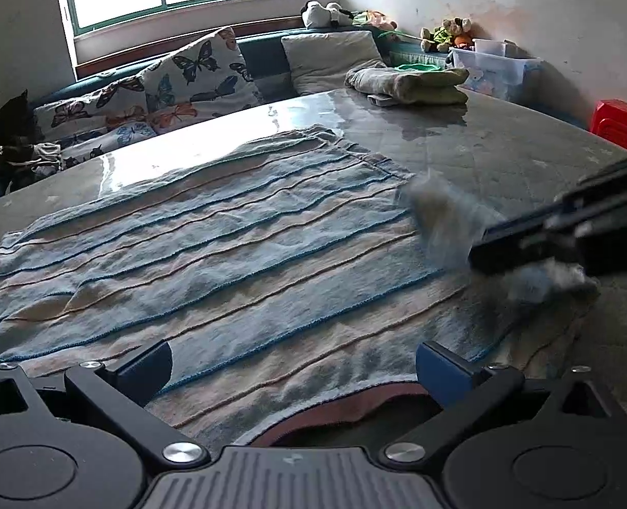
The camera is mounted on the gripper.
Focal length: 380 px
Prompt: depth of the surface at column 575, row 81
Response: About 1.38 m.

Prompt: depth of the surface at column 253, row 29
Response: About 2.19 m.

Prompt: depth of the surface at column 190, row 66
Response: About 1.72 m.

Prompt: depth of the surface at column 478, row 197
Response: About 0.32 m.

Prompt: depth of the surface at column 590, row 97
Response: About 1.34 m.

Prompt: depth of the surface at column 247, row 119
Response: About 0.59 m.

Prompt: Estimate the distance from the camera to the surface at column 132, row 124.
Response: About 1.63 m.

